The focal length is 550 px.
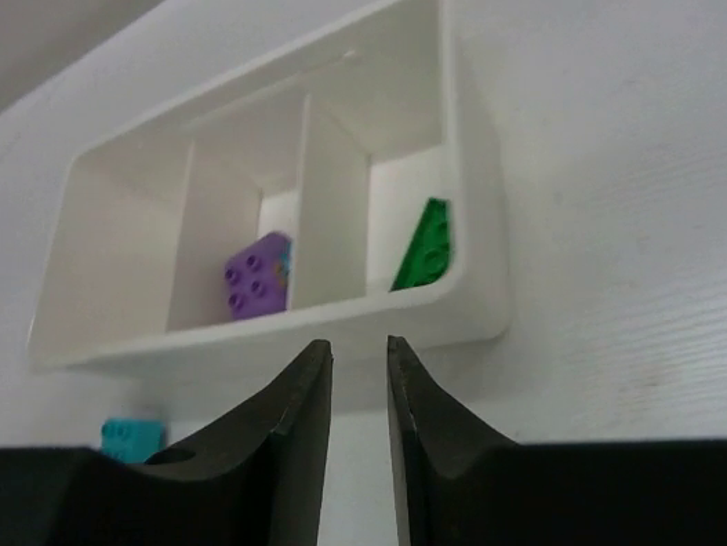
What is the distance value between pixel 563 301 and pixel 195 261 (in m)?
0.20

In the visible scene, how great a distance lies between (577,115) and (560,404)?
0.14 meters

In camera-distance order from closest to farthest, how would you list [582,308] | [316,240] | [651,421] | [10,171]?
1. [651,421]
2. [582,308]
3. [316,240]
4. [10,171]

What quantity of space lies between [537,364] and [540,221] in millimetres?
71

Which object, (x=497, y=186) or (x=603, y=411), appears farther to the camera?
(x=497, y=186)

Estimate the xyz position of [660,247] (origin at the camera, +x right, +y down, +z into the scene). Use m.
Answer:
(0.129, -0.011, 0.232)

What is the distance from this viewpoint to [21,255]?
547mm

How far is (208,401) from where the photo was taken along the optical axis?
1.132ft

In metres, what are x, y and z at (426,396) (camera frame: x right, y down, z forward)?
(0.012, 0.023, 0.100)

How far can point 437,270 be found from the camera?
10.48 inches

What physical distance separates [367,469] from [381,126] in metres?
0.18

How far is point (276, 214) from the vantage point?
36.1 centimetres

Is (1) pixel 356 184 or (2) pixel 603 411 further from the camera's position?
(1) pixel 356 184

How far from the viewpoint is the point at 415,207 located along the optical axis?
0.30m

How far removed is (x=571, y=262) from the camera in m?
0.25

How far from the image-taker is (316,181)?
27.3cm

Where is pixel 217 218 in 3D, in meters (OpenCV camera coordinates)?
(-0.087, -0.032, 0.328)

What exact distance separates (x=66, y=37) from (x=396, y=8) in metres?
0.55

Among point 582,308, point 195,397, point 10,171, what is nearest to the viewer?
point 582,308

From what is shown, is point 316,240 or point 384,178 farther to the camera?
point 384,178

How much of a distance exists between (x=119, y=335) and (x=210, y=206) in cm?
9.7

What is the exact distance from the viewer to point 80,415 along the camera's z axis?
41.2 centimetres

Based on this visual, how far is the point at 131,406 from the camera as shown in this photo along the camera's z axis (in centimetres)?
38.4
